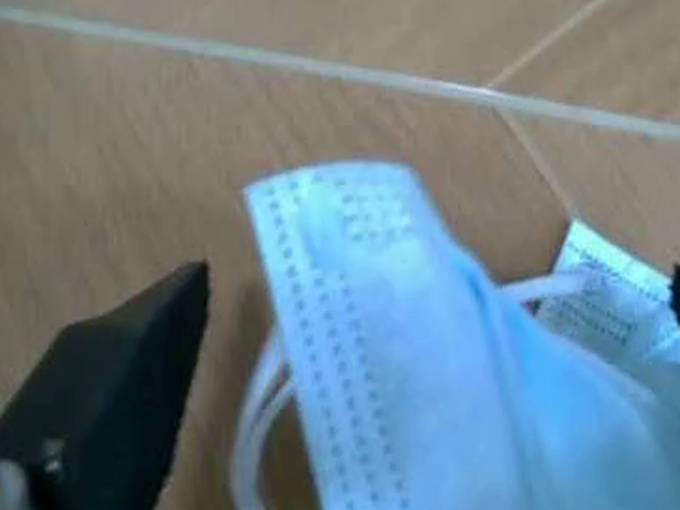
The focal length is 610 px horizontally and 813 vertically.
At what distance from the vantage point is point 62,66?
203 mm

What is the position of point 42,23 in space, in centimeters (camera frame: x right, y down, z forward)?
(-10.0, -5.8, 21.0)

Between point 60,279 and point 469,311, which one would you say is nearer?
point 469,311

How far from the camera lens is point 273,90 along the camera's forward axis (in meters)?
0.188

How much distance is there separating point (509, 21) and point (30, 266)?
0.153 metres

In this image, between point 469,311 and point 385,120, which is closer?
point 469,311

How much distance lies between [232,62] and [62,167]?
2.25 inches

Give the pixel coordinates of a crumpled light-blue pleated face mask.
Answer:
(477, 501)

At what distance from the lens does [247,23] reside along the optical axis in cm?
19.8

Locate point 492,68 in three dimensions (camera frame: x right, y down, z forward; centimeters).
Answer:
(4.6, -4.2, 18.0)

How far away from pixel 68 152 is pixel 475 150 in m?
0.124

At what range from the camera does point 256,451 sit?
5.74 inches

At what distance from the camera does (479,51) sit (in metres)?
0.183

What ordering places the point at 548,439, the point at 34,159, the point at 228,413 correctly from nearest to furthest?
the point at 548,439
the point at 228,413
the point at 34,159

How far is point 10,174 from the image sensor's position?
0.628ft

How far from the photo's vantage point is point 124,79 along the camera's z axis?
197 mm

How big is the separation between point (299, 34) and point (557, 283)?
100 mm

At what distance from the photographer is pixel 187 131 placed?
0.188m
